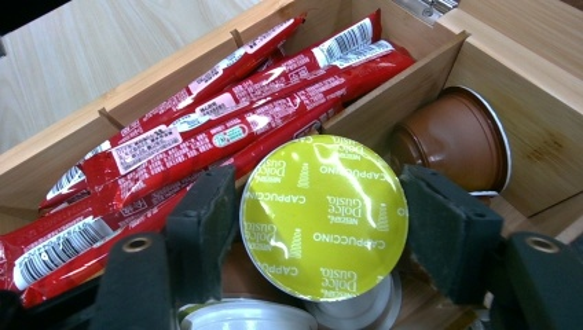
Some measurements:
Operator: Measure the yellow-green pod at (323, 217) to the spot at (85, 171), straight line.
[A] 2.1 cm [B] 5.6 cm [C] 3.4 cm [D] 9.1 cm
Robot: D
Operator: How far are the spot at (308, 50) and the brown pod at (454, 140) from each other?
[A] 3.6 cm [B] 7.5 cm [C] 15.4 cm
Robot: B
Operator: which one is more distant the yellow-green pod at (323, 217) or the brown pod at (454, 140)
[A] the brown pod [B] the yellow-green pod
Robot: A
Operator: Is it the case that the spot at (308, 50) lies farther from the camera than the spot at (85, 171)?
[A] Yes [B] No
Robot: A
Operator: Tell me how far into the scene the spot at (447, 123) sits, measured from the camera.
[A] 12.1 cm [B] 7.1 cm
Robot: A
